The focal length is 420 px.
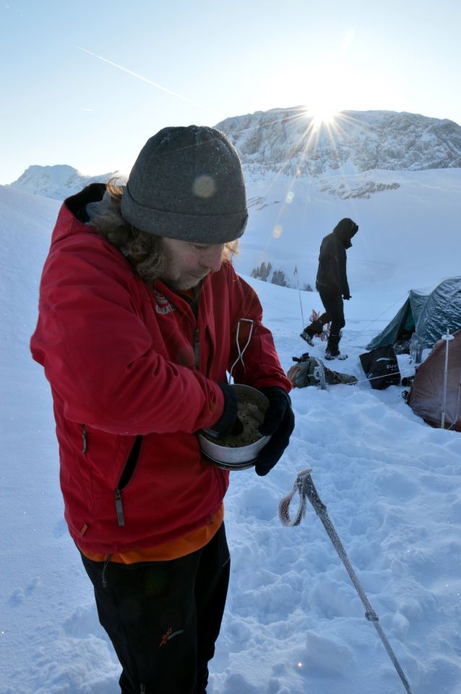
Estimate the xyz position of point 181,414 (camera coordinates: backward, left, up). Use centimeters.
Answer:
(-104, 12, -17)

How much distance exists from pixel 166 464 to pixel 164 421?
0.24 metres

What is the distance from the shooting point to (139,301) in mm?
1084

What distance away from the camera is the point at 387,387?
6156 mm

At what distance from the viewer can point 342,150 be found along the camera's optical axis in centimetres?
7606

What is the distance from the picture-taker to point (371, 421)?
14.3 ft

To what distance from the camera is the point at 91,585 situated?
213cm

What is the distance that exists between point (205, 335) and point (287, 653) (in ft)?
4.99

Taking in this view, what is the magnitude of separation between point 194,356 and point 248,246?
3501cm

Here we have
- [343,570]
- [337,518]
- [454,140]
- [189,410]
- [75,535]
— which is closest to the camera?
[189,410]

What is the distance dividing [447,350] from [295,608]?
375 centimetres

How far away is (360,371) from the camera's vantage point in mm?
6809

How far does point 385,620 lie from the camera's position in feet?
6.71

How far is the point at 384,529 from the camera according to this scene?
271cm

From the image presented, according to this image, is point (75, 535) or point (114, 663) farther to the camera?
point (114, 663)

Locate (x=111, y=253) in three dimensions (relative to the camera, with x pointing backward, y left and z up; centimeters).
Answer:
(-104, 29, 23)

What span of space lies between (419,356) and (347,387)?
195 cm

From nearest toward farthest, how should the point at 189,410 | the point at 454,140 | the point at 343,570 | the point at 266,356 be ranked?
the point at 189,410 < the point at 266,356 < the point at 343,570 < the point at 454,140

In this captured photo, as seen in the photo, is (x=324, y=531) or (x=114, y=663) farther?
(x=324, y=531)

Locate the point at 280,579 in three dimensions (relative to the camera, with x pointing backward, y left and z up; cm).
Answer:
(-233, -28, -128)

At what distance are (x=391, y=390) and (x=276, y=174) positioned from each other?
67.3m

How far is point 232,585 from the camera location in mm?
2291

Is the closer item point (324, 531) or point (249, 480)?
point (324, 531)
